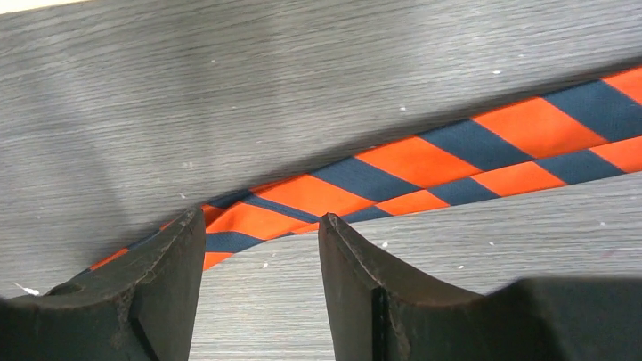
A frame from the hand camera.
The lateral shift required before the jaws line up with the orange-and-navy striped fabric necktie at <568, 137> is 0.15 m right.
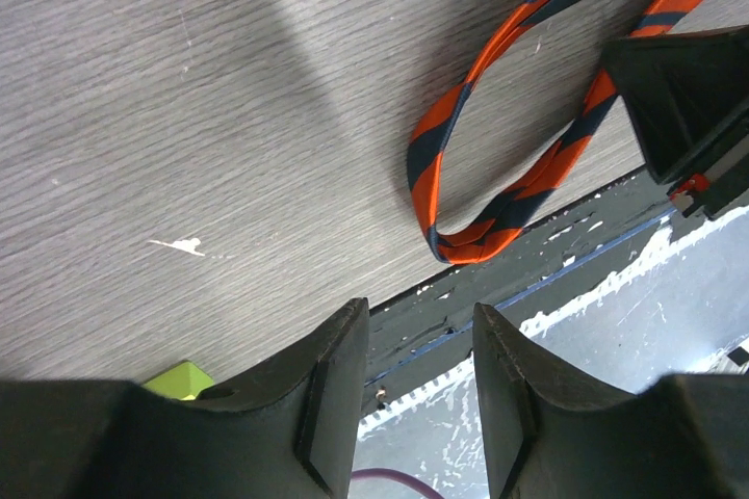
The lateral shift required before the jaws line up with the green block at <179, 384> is 0.13 m left.
